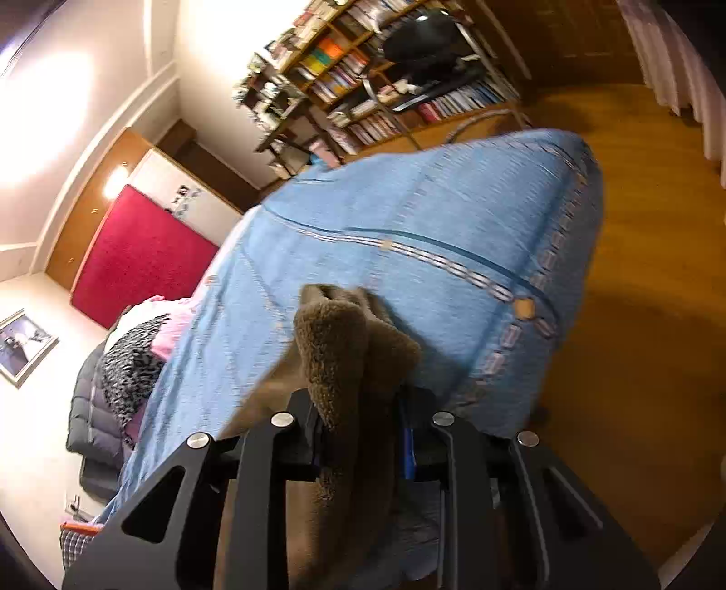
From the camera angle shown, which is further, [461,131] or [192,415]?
[461,131]

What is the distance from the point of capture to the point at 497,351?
0.419 ft

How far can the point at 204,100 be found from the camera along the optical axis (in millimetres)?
3009

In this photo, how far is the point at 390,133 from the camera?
210.1 cm

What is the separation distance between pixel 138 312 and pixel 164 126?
14.193 ft

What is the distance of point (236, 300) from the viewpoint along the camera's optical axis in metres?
0.599

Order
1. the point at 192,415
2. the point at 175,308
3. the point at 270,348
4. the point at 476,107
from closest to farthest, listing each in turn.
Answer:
the point at 270,348 < the point at 192,415 < the point at 476,107 < the point at 175,308

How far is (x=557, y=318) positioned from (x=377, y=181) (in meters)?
0.272

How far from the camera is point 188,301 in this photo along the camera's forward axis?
229.3cm

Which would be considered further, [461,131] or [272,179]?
[272,179]

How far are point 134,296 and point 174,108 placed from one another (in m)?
3.559

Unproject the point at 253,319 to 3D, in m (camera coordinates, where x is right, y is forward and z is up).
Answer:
(-0.186, 0.468, -0.038)

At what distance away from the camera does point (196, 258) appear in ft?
10.468

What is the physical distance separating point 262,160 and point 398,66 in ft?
11.453

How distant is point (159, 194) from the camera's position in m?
2.922

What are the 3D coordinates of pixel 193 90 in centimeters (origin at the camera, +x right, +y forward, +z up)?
(-255.8, 282.8, 322.3)

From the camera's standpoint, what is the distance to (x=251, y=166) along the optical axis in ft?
15.298
